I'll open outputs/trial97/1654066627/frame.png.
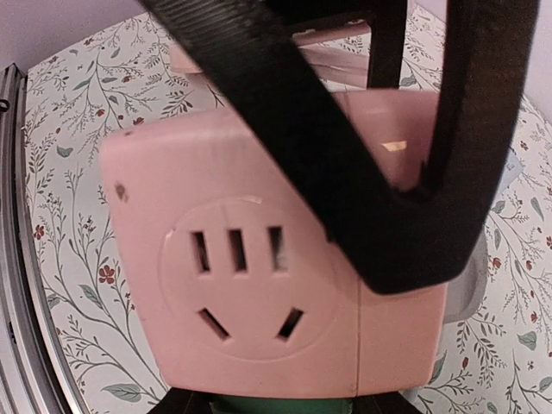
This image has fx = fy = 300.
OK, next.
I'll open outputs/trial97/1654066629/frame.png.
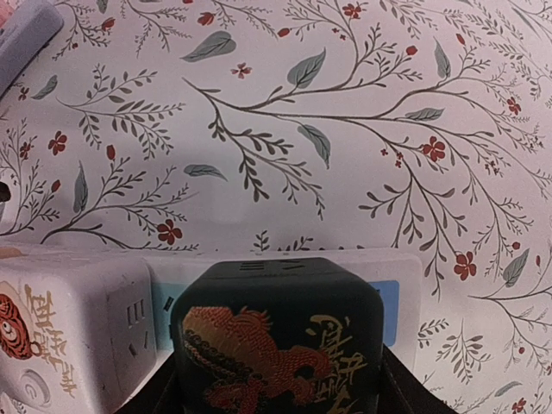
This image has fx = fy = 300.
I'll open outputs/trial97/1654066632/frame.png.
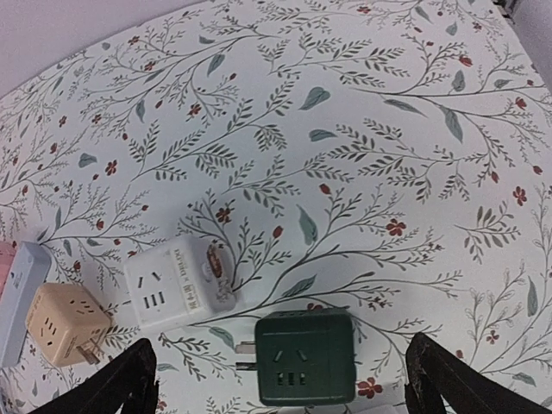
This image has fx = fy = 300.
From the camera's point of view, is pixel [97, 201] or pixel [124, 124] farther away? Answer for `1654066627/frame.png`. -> pixel [124, 124]
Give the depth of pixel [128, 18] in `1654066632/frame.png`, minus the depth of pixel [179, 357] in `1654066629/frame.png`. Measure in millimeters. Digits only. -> 262
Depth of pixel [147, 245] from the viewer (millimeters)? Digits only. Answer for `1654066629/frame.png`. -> 156
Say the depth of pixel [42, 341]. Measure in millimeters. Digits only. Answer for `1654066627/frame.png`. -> 175
